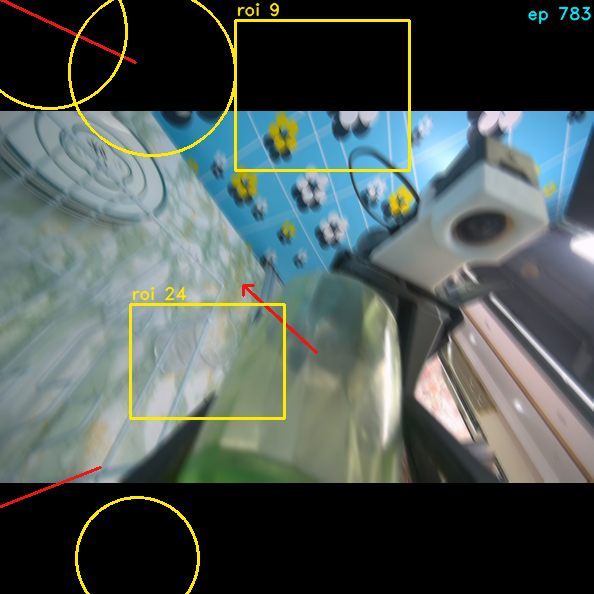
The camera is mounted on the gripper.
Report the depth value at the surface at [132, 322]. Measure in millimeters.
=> About 284 millimetres
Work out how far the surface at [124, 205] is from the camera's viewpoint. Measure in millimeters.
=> About 298 millimetres
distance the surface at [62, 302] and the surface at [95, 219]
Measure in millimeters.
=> About 104 millimetres
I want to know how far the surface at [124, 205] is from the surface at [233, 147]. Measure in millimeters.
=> About 340 millimetres
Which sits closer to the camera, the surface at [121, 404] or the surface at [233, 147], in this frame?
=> The surface at [121, 404]
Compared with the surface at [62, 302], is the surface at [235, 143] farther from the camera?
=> Yes
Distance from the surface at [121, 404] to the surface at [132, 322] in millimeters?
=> About 94 millimetres
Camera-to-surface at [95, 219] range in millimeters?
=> About 271 millimetres
